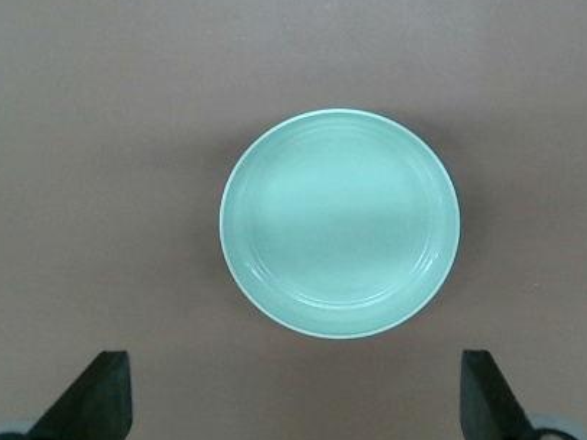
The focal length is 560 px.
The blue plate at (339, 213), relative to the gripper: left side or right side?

Right

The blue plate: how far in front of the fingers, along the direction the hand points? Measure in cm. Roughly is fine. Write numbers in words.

Thirty-two centimetres

